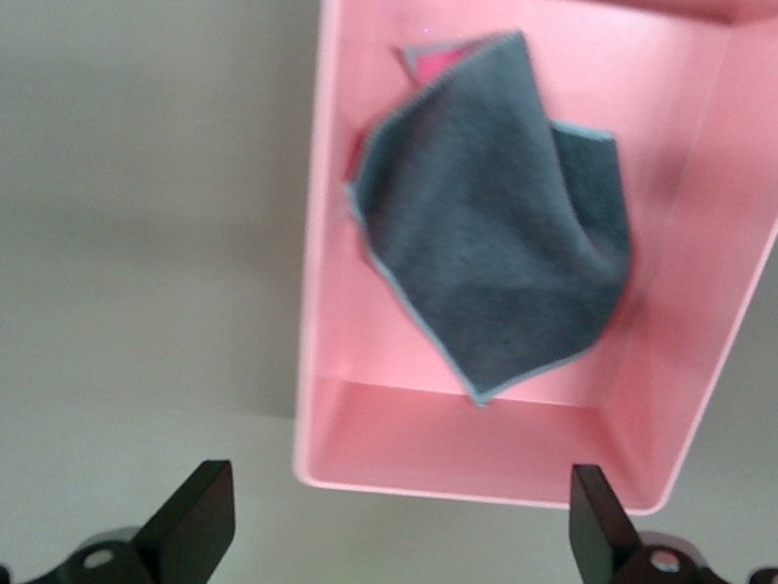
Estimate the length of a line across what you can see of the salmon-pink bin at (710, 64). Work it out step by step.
Physical span ≈ 25.0 cm
Edges: (310, 193), (775, 233)
Apparent span = √((775 − 310)² + (233 − 193)²) = 467 px
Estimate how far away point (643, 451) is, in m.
0.406
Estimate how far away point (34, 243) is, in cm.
39.2
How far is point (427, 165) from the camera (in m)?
0.369
